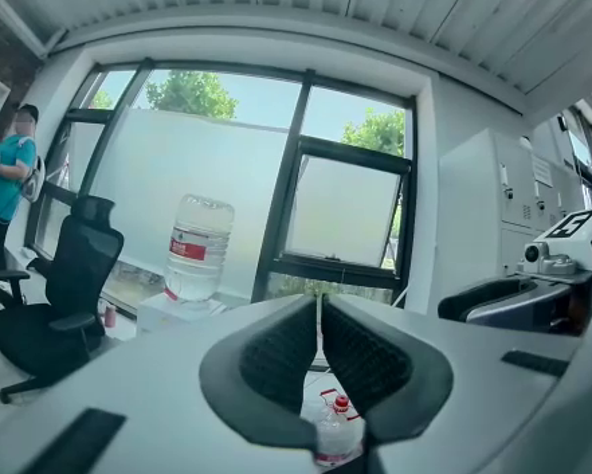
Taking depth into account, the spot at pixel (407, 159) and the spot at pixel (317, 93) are 0.985m apart.
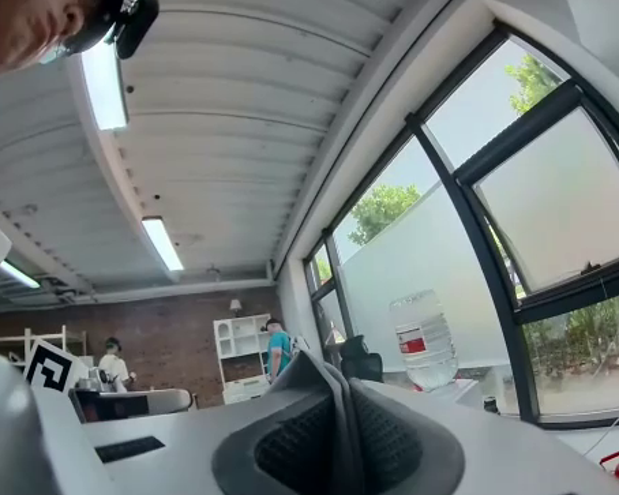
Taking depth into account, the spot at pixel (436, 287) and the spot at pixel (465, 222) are 0.555m apart.
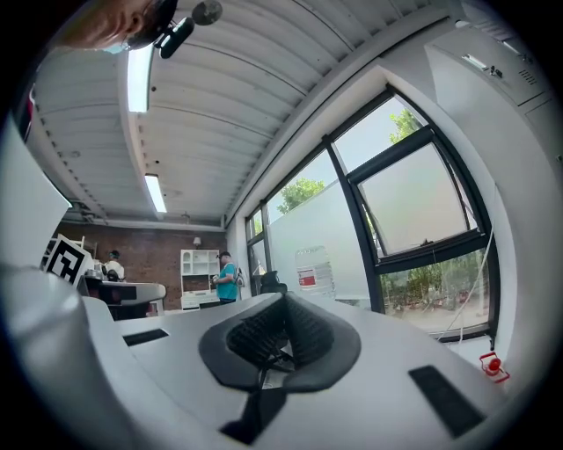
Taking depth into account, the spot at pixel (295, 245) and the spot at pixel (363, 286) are 1.112m apart.
